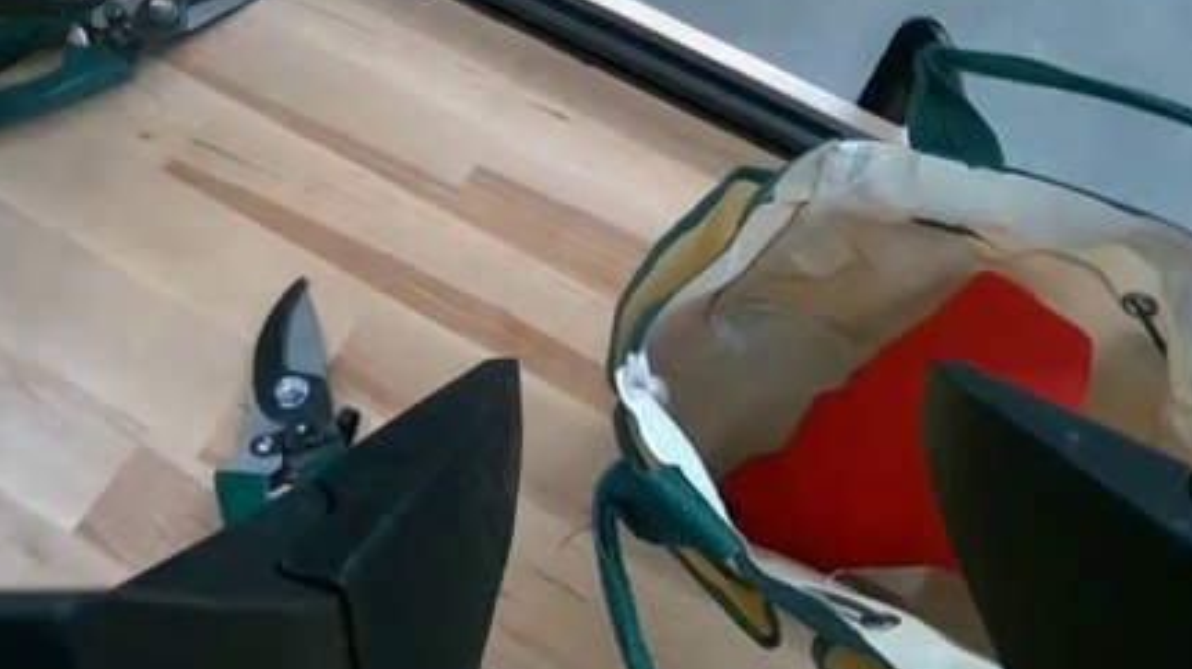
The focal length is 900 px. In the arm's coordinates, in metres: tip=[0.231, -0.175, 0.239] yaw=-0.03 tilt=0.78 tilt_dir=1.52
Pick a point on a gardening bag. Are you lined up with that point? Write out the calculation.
Gardening bag: at (822, 250)
Going straight down, the gripper lands at: (690, 504)
Error right in the picture ~ 0.051 m
Error up in the picture ~ 0.093 m
Picture right, in the arm's axes = (cos(yaw), sin(yaw)) = (cos(-0.03), sin(-0.03)) = (1.000, -0.030)
Picture up, in the arm's axes = (-sin(yaw), cos(yaw)) = (0.030, 1.000)
Move = error right * picture right + error up * picture up = 0.051 * (1.000, -0.030) + 0.093 * (0.030, 1.000) = (0.054, 0.091) m
New position = tip + move = (0.231, -0.175) + (0.054, 0.091) = (0.285, -0.084) m
Length of the move = sqrt(0.054**2 + 0.091**2) = 0.106 m
Lined up (within 0.02 m)? 0.106 >= 0.02, so no
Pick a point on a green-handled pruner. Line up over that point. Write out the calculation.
Green-handled pruner: at (294, 432)
Going straight down, the gripper lands at: (690, 504)
Error right in the picture ~ -0.142 m
Error up in the picture ~ 0.042 m
Picture right, in the arm's axes = (cos(yaw), sin(yaw)) = (cos(-0.03), sin(-0.03)) = (1.000, -0.030)
Picture up, in the arm's axes = (-sin(yaw), cos(yaw)) = (0.030, 1.000)
Move = error right * picture right + error up * picture up = -0.142 * (1.000, -0.030) + 0.042 * (0.030, 1.000) = (-0.141, 0.046) m
New position = tip + move = (0.231, -0.175) + (-0.141, 0.046) = (0.090, -0.129) m
Length of the move = sqrt((-0.141)**2 + 0.046**2) = 0.148 m
Lined up already (within 0.02 m)? 0.148 >= 0.02, so no
